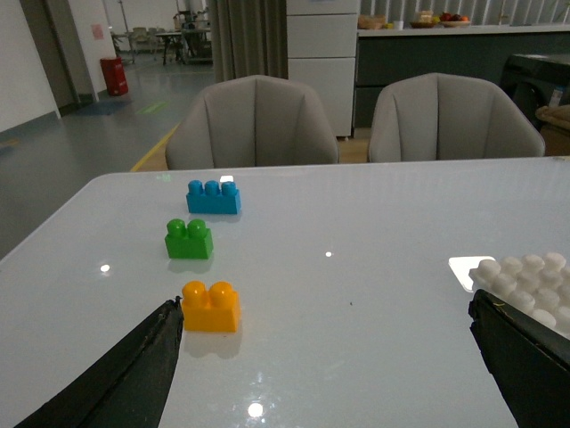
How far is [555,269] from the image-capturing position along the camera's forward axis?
0.458 m

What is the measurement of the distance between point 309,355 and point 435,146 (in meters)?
0.850

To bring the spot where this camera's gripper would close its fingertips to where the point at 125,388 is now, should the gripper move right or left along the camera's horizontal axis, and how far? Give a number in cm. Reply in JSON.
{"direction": "left", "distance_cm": 4.1}

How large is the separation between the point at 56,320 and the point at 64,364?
8.3 cm

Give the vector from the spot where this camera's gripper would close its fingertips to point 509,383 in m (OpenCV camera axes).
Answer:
(0.045, 0.018, -0.018)

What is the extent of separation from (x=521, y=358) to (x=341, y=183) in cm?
73.7

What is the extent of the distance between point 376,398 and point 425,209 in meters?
0.428

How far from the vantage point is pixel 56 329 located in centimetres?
44.0

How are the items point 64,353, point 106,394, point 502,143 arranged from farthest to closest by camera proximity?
point 502,143 → point 64,353 → point 106,394

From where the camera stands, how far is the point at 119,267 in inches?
21.54

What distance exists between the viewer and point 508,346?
0.276 feet

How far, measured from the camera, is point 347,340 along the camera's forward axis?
41.0cm

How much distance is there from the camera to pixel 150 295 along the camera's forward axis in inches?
19.14

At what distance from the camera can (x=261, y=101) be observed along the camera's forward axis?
998mm

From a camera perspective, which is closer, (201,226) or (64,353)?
(64,353)

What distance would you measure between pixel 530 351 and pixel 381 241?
0.521m

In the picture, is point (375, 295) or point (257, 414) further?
point (375, 295)

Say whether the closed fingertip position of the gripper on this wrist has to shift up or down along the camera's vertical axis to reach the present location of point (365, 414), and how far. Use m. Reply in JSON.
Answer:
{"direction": "down", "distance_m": 0.162}

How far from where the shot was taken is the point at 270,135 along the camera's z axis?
1.020 meters

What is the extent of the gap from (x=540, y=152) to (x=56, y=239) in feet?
3.843

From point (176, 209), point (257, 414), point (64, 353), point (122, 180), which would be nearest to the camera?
point (257, 414)

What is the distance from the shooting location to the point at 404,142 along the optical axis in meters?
1.022

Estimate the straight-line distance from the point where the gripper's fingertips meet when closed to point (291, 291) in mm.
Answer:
392

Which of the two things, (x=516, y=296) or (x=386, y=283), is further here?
(x=386, y=283)

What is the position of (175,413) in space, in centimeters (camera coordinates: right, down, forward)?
(-10.5, 18.6, 33.9)

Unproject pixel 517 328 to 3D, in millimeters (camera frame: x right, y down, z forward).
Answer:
(53, 25, 81)

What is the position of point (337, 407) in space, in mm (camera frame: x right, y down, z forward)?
(50, 181, 340)
